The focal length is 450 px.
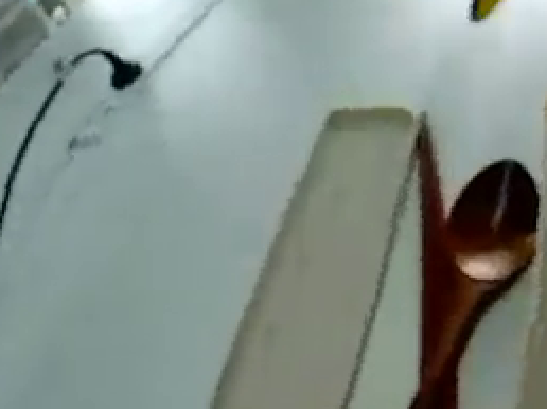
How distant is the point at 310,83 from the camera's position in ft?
0.991

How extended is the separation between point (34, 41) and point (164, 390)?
2504 millimetres

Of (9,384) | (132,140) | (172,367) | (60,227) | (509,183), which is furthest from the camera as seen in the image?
(132,140)

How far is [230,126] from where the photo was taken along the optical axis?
30.7 centimetres

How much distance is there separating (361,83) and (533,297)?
0.179 metres

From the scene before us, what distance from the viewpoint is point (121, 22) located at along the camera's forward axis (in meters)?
0.634

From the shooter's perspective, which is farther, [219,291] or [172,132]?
[172,132]

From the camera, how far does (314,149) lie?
0.839ft

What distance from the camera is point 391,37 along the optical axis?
307mm

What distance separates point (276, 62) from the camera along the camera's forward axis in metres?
0.341

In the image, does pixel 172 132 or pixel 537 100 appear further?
pixel 172 132

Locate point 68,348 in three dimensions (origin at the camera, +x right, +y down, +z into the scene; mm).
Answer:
(-126, 82, 238)

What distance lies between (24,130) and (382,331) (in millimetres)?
538

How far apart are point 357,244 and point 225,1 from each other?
1.327ft

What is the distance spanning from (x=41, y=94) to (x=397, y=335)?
62.1 centimetres

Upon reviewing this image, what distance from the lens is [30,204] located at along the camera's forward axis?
37.7cm

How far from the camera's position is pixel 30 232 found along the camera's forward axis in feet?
1.132

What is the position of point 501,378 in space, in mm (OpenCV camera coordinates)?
(84, 61, 138)

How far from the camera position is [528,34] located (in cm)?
25.6

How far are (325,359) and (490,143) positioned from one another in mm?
138

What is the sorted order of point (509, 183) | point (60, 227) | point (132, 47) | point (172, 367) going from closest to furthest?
point (509, 183) < point (172, 367) < point (60, 227) < point (132, 47)

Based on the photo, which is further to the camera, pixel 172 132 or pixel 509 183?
pixel 172 132

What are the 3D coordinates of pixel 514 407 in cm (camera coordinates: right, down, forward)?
(8.6, 7.0, 12.9)
